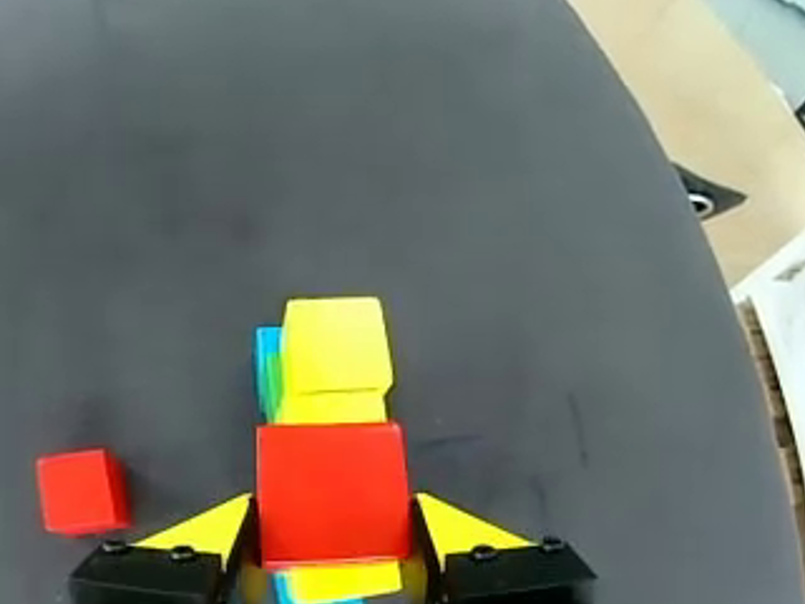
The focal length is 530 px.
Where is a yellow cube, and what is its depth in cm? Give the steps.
Pixel: (333, 338)
Endpoints: (283, 347), (388, 347)
Span in the image = 388 - 283 = 105 px
True span: about 3.2 cm
Distance from the camera = focal length * true span / span in the image = 530 * 3.2 / 105 = 16.2 cm
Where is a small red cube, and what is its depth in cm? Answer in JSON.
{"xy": [81, 502], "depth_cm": 17.6}
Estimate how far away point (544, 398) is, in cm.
26.4
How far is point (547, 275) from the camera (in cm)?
30.2
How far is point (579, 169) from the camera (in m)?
0.355
